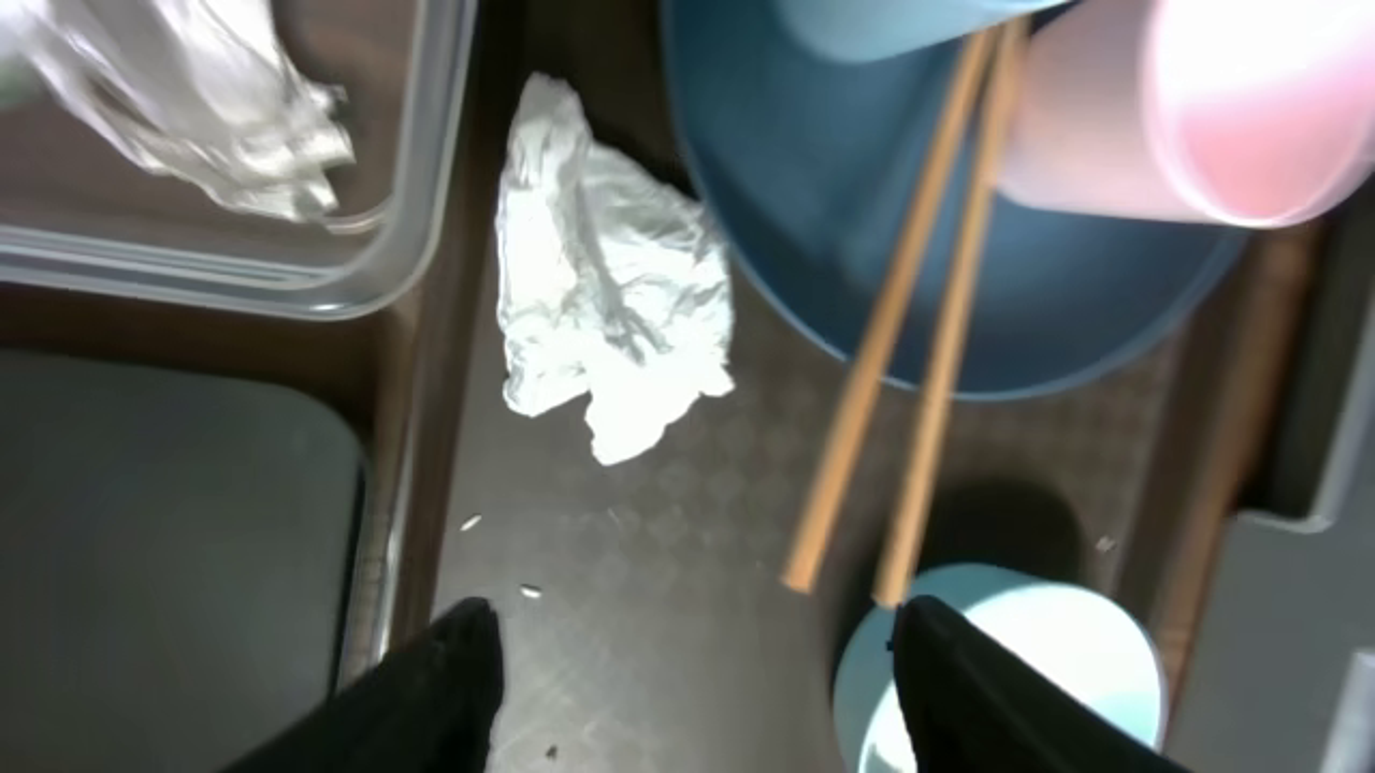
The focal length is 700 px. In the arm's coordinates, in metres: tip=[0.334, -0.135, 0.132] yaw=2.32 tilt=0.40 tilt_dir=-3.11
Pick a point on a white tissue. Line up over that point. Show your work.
White tissue: pixel (613, 303)
Where the gripper would land: (576, 425)
Gap right in the picture ~ 0.008 m
Gap up in the picture ~ 0.041 m
Picture right, in the arm's axes = (cos(yaw), sin(yaw)) = (cos(2.32), sin(2.32)) = (-0.681, 0.732)
Picture up, in the arm's axes = (-sin(yaw), cos(yaw)) = (-0.732, -0.681)
Move = gap right * picture right + gap up * picture up = 0.008 * (-0.681, 0.732) + 0.041 * (-0.732, -0.681) = (-0.035, -0.022) m
Goal = tip + move = (0.334, -0.135) + (-0.035, -0.022) = (0.299, -0.157) m
Distance to move = sqrt((-0.035)**2 + (-0.022)**2) = 0.041 m
Lined up already (within 0.02 m)? 0.041 >= 0.02, so no
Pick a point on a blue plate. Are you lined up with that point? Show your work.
Blue plate: pixel (804, 129)
Where the gripper would land: (576, 425)
Gap right in the picture ~ 0.074 m
Gap up in the picture ~ 0.096 m
Picture right, in the arm's axes = (cos(yaw), sin(yaw)) = (cos(2.32), sin(2.32)) = (-0.681, 0.732)
Picture up, in the arm's axes = (-sin(yaw), cos(yaw)) = (-0.732, -0.681)
Move = gap right * picture right + gap up * picture up = 0.074 * (-0.681, 0.732) + 0.096 * (-0.732, -0.681) = (-0.121, -0.011) m
Goal = tip + move = (0.334, -0.135) + (-0.121, -0.011) = (0.213, -0.146) m
Distance to move = sqrt((-0.121)**2 + (-0.011)**2) = 0.121 m
Lined up (within 0.02 m)? 0.121 >= 0.02, so no
